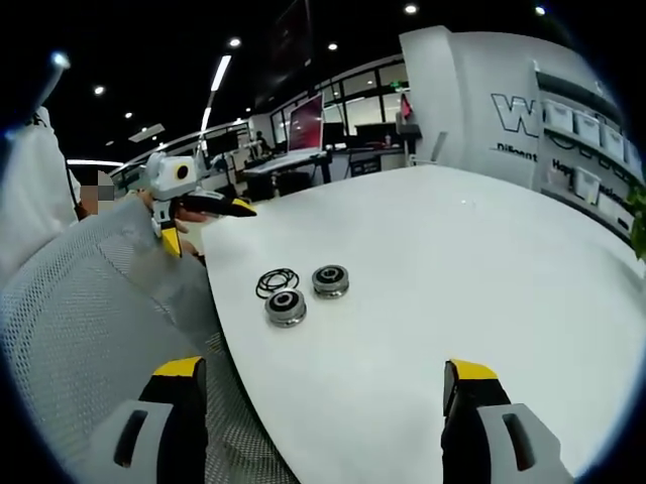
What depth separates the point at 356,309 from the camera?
0.204m

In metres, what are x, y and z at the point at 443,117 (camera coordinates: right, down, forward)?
(1.093, -1.272, 1.467)

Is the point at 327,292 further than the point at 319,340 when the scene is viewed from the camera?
Yes

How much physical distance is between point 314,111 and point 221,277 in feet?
2.224

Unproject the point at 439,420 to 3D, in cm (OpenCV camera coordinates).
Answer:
(7.7, 11.3, 9.6)

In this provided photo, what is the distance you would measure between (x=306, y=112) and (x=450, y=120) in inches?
61.05

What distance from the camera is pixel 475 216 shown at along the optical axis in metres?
0.339

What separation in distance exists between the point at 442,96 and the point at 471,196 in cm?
176.5

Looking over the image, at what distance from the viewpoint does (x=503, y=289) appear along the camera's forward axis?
178 millimetres

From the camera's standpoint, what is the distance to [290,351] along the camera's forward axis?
0.564ft

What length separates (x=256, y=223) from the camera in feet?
1.499

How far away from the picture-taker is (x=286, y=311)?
0.193m

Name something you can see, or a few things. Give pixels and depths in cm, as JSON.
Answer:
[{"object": "wheels", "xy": [285, 308], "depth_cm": 19.7}]

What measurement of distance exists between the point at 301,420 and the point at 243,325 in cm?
11.9

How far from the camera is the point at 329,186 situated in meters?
0.650

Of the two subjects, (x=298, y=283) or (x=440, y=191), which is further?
(x=440, y=191)

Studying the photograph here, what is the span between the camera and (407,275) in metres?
0.233

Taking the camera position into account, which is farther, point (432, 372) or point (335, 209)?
point (335, 209)
